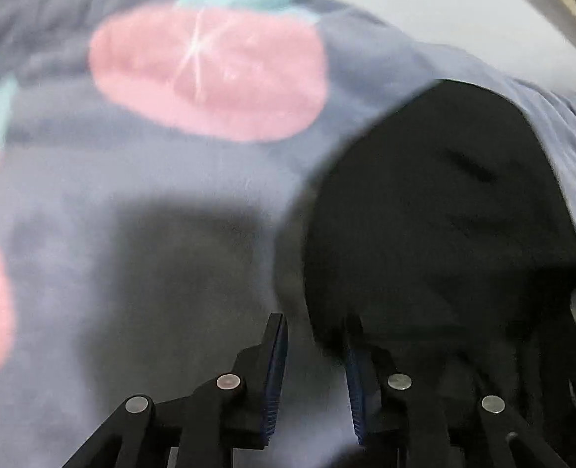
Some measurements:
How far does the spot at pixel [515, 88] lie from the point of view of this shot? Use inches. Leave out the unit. 12.4
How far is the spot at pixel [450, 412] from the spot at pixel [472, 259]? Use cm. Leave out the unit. 11.0
